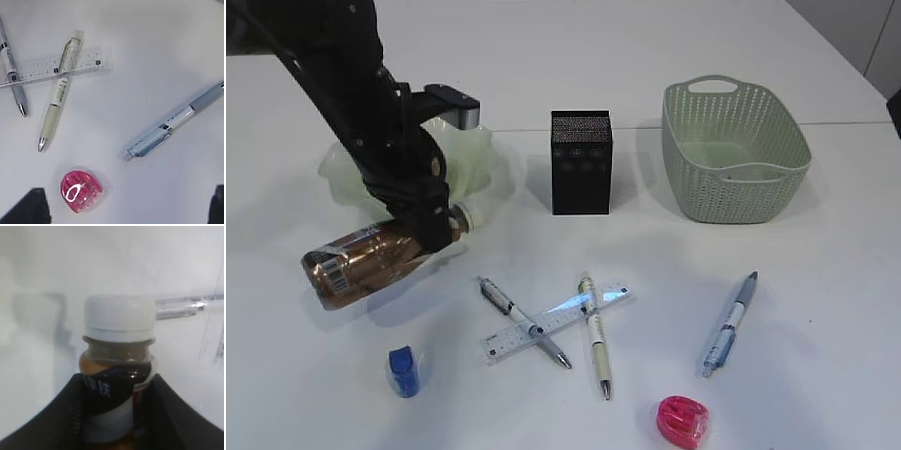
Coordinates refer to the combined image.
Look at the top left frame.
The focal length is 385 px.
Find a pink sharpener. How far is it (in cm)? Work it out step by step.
Position in the image: (82, 191)
Edge pixels: (68, 173), (93, 205)
Size in the image = sqrt((93 - 68)^2 + (205 - 173)^2) = 41 px
Physical size ≈ 4.3 cm
Distance from the camera = focal length * physical size / size in the image = 385 * 4.3 / 41 = 40.4 cm
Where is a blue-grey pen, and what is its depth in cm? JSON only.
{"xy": [177, 119], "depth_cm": 41.4}
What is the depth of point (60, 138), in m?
0.437
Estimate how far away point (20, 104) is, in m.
0.443
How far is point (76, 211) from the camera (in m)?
0.401
